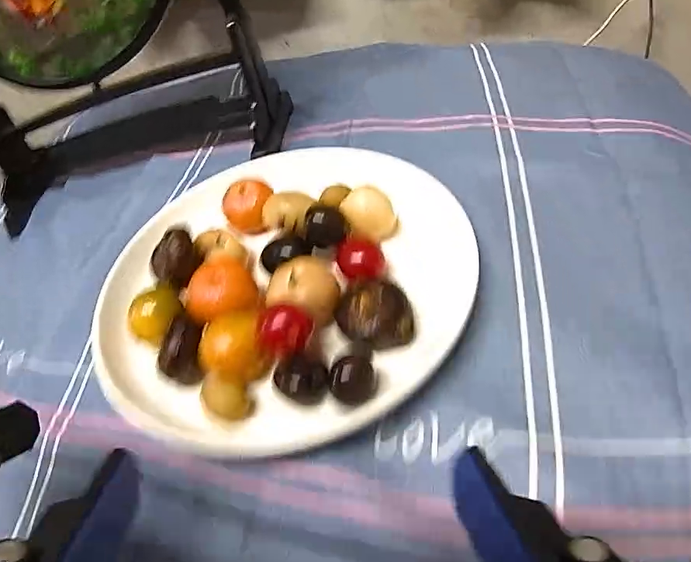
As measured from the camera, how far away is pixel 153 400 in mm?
262

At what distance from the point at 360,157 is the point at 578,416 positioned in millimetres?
244

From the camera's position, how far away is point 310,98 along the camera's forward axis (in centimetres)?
50.8

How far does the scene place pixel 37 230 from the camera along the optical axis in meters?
0.464

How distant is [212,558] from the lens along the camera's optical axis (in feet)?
0.678

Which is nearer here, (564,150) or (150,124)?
(564,150)

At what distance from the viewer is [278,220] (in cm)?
32.1

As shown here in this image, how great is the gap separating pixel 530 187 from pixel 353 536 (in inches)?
10.44

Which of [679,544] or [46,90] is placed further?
[46,90]

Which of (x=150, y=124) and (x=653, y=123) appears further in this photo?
(x=150, y=124)

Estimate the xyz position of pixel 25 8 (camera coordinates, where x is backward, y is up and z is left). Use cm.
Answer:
(-35.0, 29.4, 31.6)

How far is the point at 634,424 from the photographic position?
204 millimetres

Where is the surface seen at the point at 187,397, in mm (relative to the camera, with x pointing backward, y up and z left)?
(-271, -69, 95)

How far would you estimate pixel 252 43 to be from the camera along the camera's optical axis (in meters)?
0.411

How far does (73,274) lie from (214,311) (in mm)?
206

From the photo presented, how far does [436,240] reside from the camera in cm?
30.8

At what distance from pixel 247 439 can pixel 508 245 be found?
20.2 centimetres
